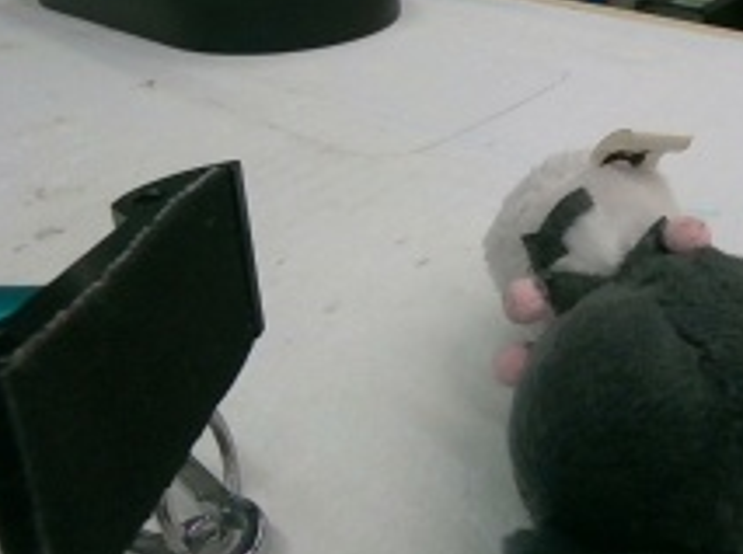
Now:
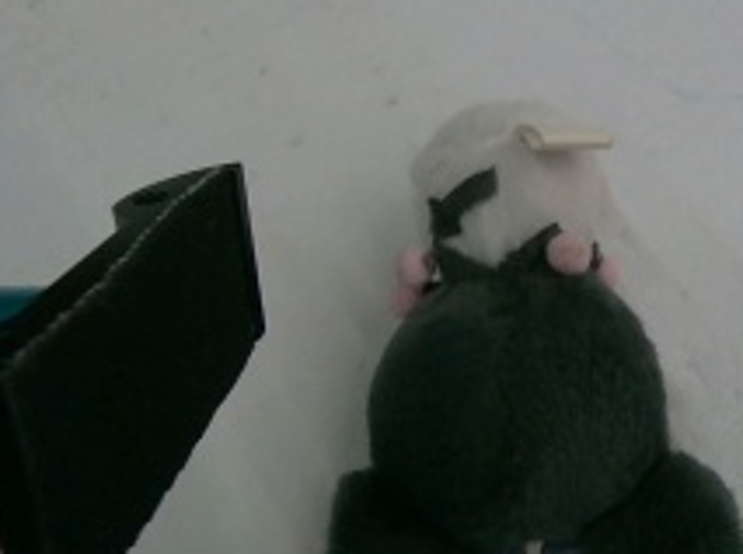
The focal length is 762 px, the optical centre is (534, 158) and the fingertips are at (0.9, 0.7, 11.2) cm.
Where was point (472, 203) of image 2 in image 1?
[573, 219]
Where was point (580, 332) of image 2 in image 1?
[738, 272]
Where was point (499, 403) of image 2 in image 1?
[685, 346]
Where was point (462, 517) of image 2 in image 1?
[689, 492]
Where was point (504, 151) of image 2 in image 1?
[585, 176]
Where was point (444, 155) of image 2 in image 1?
[525, 201]
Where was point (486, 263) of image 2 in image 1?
[605, 270]
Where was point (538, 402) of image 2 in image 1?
[731, 329]
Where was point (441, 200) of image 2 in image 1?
[536, 232]
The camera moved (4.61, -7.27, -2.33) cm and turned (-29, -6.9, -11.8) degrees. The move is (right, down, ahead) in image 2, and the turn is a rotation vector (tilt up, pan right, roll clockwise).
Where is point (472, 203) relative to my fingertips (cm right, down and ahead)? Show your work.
Match in image 1: (573, 219)
Lens distortion: small
Without the rotation = (573, 219) rotated by (29, 6.9, 11.8) degrees = (704, -169)
Disparity in y = -169 - 203 = -372 px
Pixels from centre = -169 - 158 = -327 px
Depth = (focal length × move down - pixels from centre × move ahead) / disparity = (762 × (-7.27) - (-327) × (-2.33)) / (-372) = (-5539.74 - 761.91) / (-372) = -6301.65 / (-372) = 16.9 cm
Right of the camera = (x - centre x) × depth / focal length = (472 - 534) × 16.9 / 762 = -1.4 cm
Down from the camera = (y - centre y) × depth / focal length = (203 - 158) × 16.9 / 762 = 1.0 cm
Offset = (right, down, depth) - fingertips = (-1.4, 1.0, 16.9) - (0.9, 0.7, 11.2) = (-2.3, 0.3, 5.7) cm
Between the fingers? no
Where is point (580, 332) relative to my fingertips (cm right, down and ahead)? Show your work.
Match in image 1: (738, 272)
Lens distortion: small
Without the rotation = (738, 272) rotated by (29, 6.9, 11.8) degrees = (864, -73)
Disparity in y = -73 - 332 = -405 px
Pixels from centre = -73 - 158 = -231 px
Depth = (focal length × move down - pixels from centre × move ahead) / disparity = (762 × (-7.27) - (-231) × (-2.33)) / (-405) = (-5539.74 - 538.23) / (-405) = -6077.97 / (-405) = 15.0 cm
Right of the camera = (x - centre x) × depth / focal length = (580 - 534) × 15.0 / 762 = 0.9 cm
Down from the camera = (y - centre y) × depth / focal length = (332 - 158) × 15.0 / 762 = 3.4 cm
Offset = (right, down, depth) - fingertips = (0.9, 3.4, 15.0) - (0.9, 0.7, 11.2) = (0.0, 2.7, 3.8) cm
Between the fingers? no
